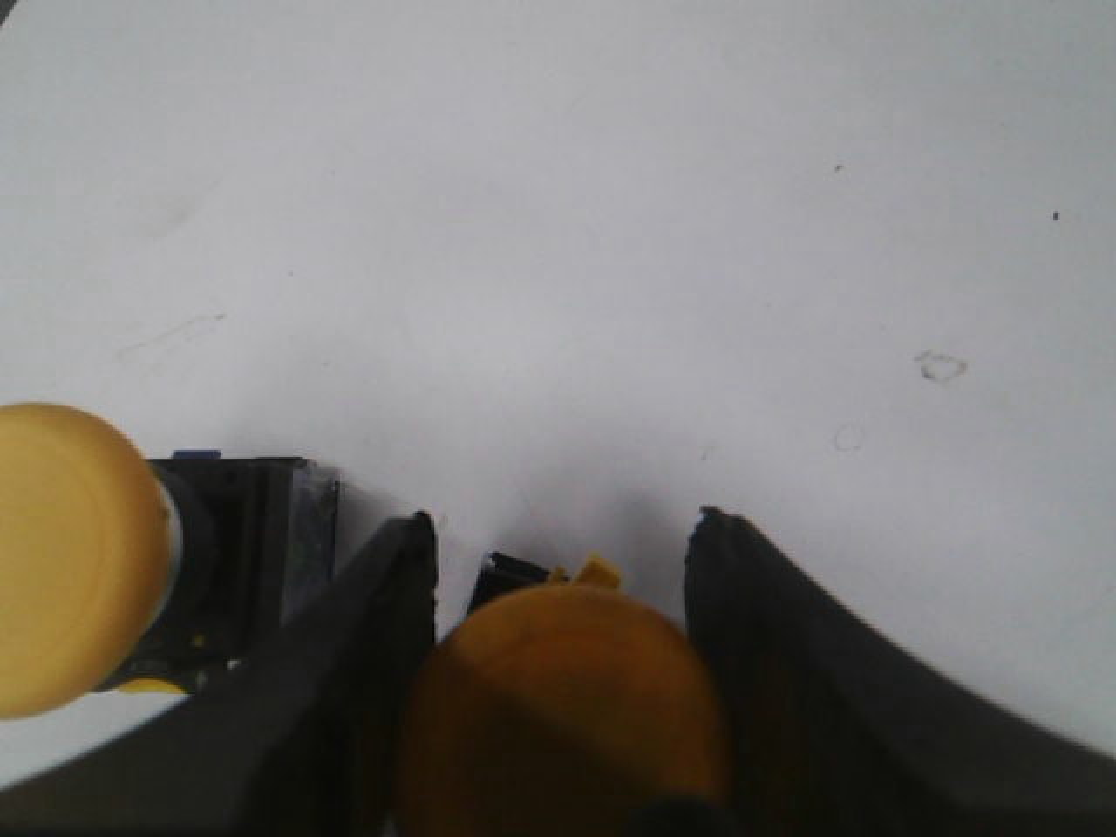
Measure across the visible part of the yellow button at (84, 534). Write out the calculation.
True span ≈ 3.3 cm
Opposite edges: (84, 414), (84, 691)
Span in the image = 691 - 414 = 277 px
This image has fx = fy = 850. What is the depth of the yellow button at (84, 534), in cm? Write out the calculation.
Depth = focal length · true span / span in the image = 850 · 3.3 / 277 = 10.1 cm
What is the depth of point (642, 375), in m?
0.18
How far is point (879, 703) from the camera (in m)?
0.07
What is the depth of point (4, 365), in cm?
19.3
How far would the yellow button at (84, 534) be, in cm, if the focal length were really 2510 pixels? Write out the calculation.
Depth = focal length · true span / span in the image = 2510 · 3.3 / 277 = 29.9 cm
